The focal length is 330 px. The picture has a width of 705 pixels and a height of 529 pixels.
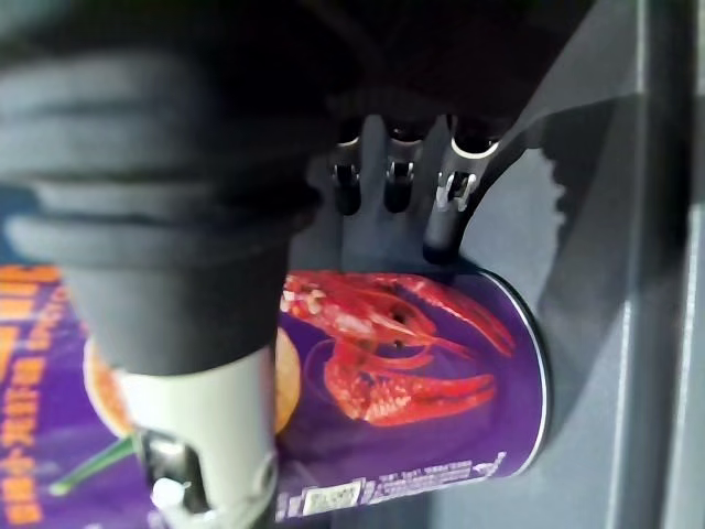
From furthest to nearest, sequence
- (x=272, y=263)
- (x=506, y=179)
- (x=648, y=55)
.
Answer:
(x=506, y=179) > (x=648, y=55) > (x=272, y=263)

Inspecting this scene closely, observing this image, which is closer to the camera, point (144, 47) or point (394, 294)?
point (144, 47)

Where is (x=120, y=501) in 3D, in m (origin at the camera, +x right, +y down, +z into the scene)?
(-0.053, 0.053, 0.079)

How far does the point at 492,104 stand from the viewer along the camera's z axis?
0.08m

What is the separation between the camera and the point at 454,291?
0.13 metres

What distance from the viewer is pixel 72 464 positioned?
7.8 cm

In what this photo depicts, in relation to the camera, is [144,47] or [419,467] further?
[419,467]

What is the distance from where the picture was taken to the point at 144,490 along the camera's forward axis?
81 mm

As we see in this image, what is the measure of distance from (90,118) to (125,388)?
4.9cm

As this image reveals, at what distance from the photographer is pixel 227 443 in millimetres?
70

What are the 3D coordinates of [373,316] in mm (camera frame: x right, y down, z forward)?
(10, 13, 112)

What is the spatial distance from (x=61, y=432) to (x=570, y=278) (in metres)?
0.16

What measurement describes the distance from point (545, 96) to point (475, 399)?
0.11 metres

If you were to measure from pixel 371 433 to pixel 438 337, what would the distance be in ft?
0.13

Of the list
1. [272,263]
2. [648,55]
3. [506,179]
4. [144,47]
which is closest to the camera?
[144,47]

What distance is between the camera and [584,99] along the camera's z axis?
11.7 cm

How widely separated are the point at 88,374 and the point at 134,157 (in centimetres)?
6.7

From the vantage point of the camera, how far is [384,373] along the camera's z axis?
10.7cm

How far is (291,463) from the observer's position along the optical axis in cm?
9.4

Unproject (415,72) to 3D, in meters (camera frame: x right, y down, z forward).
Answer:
(0.014, -0.039, 0.064)

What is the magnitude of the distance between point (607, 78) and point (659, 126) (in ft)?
0.08

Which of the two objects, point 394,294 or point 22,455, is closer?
point 22,455

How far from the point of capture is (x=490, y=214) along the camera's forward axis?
5.87 inches
